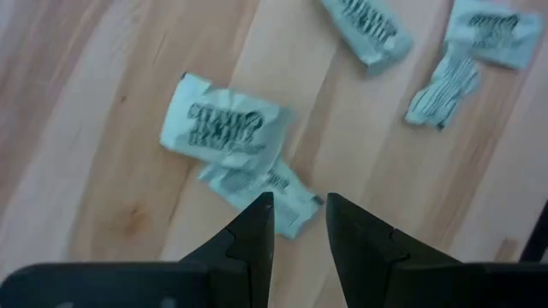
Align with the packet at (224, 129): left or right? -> That's left.
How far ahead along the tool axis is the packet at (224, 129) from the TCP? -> About 2.5 centimetres.
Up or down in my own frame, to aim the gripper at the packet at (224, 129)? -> You'd move up.
